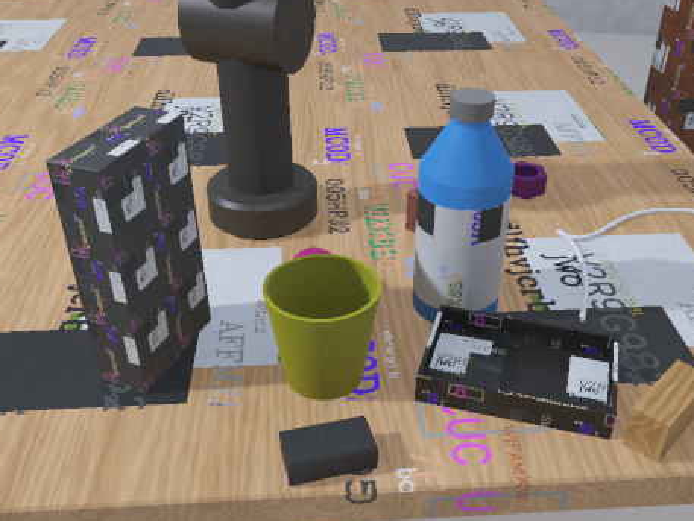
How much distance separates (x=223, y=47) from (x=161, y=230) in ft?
0.602

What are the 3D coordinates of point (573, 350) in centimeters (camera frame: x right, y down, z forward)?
(16.3, 6.5, 54.7)

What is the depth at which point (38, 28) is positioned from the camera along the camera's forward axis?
1219mm

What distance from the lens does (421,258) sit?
22.17 inches

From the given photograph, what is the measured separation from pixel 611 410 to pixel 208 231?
38.6cm

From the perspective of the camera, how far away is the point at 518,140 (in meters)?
0.858

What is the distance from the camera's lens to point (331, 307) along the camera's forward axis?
0.538 metres

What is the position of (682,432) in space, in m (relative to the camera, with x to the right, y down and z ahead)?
(0.213, 0.109, 0.481)

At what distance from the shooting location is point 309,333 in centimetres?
46.9

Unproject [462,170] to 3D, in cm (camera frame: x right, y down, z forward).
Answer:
(7.7, -6.0, 51.1)

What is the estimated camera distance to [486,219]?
1.726ft

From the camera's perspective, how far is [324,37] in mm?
1177

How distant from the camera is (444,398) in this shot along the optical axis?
19.76 inches

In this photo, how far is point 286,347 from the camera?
1.605 ft
